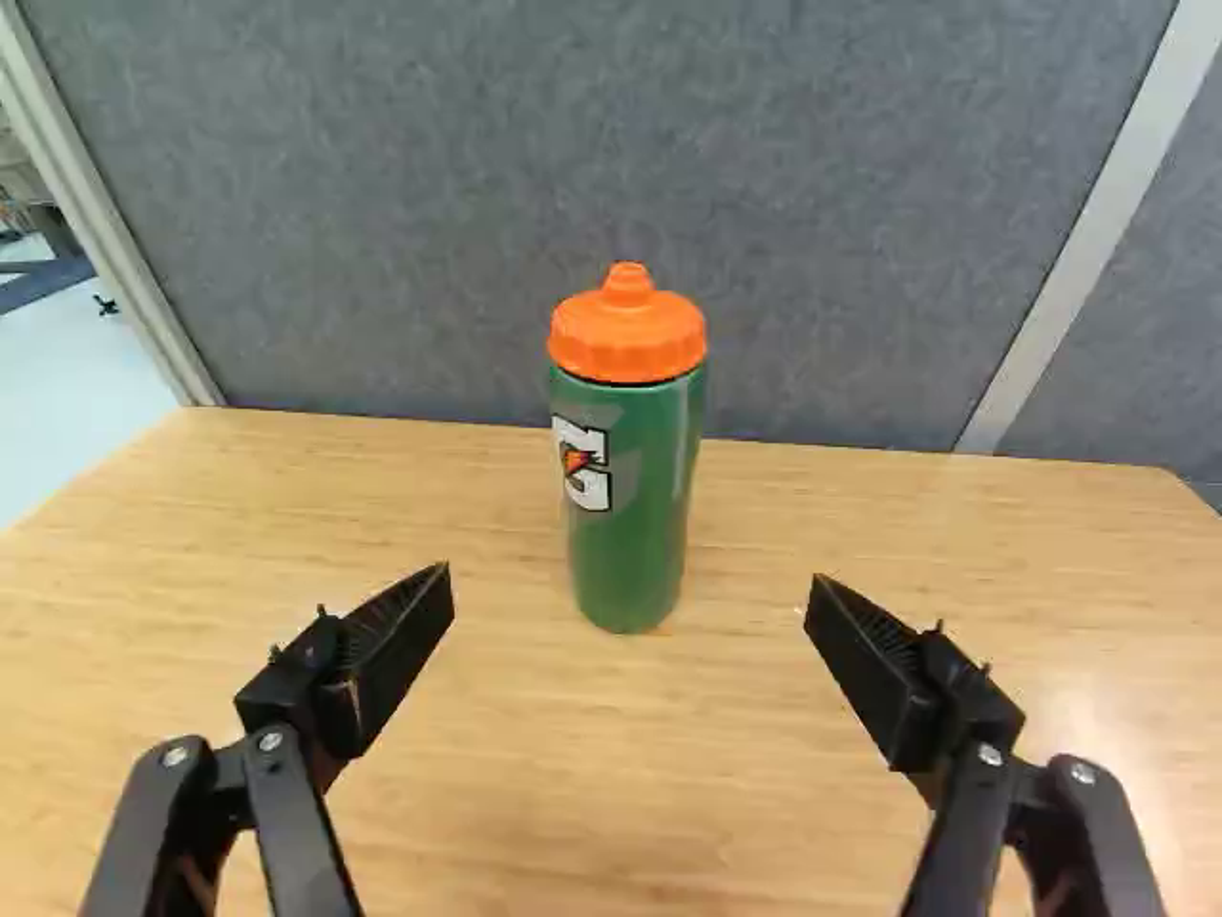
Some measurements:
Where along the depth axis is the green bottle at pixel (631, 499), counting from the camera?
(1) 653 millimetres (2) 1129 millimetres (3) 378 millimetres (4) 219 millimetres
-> 4
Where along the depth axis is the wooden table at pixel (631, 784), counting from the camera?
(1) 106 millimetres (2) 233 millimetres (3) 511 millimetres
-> 2
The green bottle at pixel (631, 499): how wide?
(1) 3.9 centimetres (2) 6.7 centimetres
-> 2
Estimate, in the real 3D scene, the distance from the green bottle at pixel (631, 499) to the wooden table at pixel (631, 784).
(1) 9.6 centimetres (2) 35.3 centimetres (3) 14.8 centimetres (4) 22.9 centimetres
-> 3
